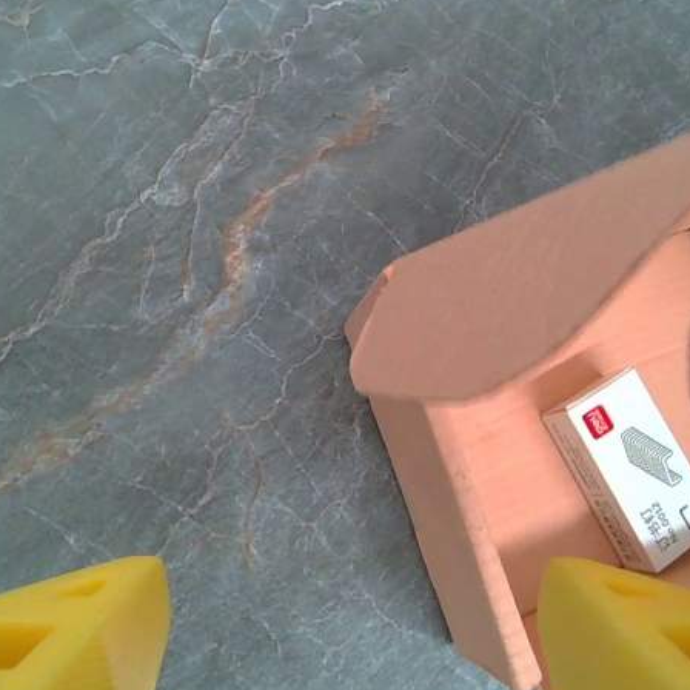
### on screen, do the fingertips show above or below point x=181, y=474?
Below

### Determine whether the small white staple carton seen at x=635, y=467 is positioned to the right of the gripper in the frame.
Yes

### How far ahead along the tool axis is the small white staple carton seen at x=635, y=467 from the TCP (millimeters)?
82 millimeters

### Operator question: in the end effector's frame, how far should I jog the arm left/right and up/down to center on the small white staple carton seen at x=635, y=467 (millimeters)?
Right by 85 millimeters, then down by 37 millimeters

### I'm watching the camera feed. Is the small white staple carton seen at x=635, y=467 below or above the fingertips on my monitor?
Above

